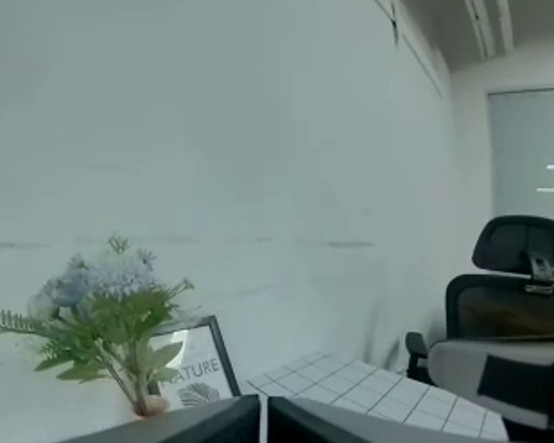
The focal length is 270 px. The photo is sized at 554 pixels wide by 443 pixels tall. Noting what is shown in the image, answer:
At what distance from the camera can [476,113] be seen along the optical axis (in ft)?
6.849

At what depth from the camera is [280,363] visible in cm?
62.0

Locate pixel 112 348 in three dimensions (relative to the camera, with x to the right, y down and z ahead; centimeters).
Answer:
(-18.2, 13.6, 24.5)

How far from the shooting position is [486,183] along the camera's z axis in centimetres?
199.3

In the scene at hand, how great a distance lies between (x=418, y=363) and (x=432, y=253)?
0.722 m

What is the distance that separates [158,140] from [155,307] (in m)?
0.283

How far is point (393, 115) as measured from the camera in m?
1.119

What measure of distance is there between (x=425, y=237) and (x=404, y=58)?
0.968m

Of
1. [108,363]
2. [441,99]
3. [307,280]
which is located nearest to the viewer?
[108,363]

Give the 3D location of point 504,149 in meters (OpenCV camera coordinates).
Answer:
(1.903, -0.662, 1.927)

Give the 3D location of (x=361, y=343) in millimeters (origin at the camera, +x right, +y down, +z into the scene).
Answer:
(322, 451, 928)

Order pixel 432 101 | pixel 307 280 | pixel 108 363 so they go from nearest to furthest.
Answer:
1. pixel 108 363
2. pixel 307 280
3. pixel 432 101

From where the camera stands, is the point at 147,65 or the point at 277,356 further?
the point at 277,356

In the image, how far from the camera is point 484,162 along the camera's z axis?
2017 millimetres

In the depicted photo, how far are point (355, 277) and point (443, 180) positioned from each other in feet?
4.244

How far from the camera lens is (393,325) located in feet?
3.760

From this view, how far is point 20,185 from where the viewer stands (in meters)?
0.285

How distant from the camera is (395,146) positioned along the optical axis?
111.7 cm

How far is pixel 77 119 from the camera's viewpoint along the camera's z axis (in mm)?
342

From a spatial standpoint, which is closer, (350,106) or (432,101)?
(350,106)

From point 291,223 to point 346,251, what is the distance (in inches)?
10.61

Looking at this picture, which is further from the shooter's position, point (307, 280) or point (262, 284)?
point (307, 280)

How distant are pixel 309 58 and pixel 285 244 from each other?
52.5 cm
